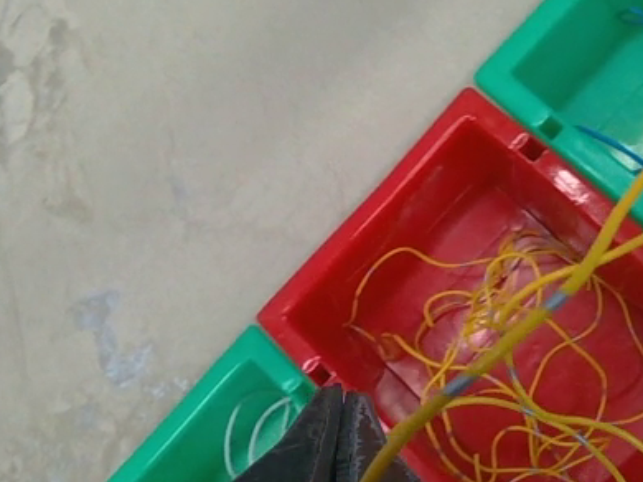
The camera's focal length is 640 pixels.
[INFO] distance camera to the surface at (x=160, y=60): 37.7 centimetres
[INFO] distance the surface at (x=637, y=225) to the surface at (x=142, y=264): 25.4 centimetres
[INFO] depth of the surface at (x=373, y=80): 33.4 centimetres
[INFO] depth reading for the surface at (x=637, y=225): 21.0 centimetres
